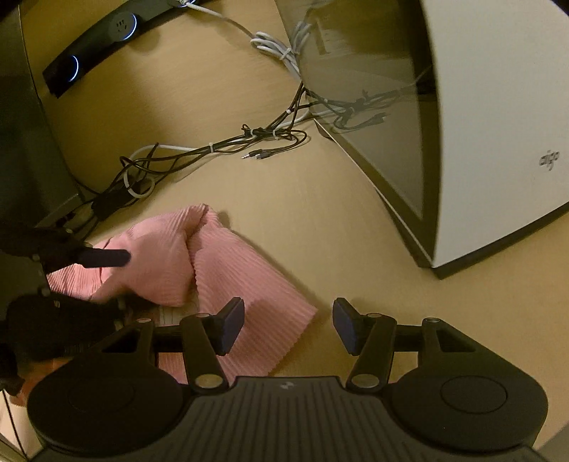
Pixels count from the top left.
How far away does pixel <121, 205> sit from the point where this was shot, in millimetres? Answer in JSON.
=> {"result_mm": 475}
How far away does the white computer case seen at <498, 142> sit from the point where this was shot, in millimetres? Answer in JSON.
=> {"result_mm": 104}
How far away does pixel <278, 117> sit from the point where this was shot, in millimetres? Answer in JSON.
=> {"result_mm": 461}
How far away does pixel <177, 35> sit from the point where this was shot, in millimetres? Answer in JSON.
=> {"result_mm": 356}
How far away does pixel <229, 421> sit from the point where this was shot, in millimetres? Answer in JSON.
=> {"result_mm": 42}
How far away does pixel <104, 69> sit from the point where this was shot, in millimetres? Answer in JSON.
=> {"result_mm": 352}
